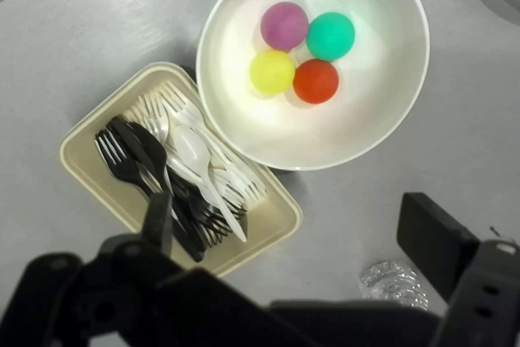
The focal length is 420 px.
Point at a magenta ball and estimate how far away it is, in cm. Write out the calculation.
Pixel: (285, 26)
Edges: (267, 43), (302, 8)
Size in the image = sqrt((302 - 267)**2 + (43 - 8)**2) = 49 px
Actual size ~ 3.9 cm
Depth = focal length * actual size / size in the image = 420 * 3.9 / 49 = 33.4 cm
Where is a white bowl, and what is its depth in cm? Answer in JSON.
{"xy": [407, 60], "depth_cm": 33.6}
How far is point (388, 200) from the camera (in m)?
0.452
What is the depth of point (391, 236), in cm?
47.0
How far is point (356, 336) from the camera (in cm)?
8.7
